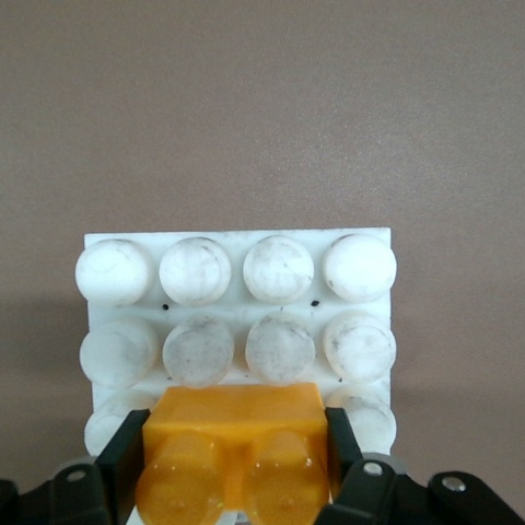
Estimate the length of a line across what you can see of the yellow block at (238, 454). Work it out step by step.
Actual size ≈ 5.6 cm
Opposite edges: (146, 454), (326, 454)
Size in pixels = 326 - 146 = 180 px
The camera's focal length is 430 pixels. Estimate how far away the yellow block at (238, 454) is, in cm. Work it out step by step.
Depth = focal length · actual size / size in pixels = 430 · 5.6 / 180 = 13.4 cm
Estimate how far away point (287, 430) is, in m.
0.129
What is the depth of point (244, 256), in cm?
15.7
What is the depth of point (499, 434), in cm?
19.0
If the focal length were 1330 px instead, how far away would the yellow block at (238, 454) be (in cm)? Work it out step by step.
Depth = focal length · actual size / size in pixels = 1330 · 5.6 / 180 = 41.4 cm
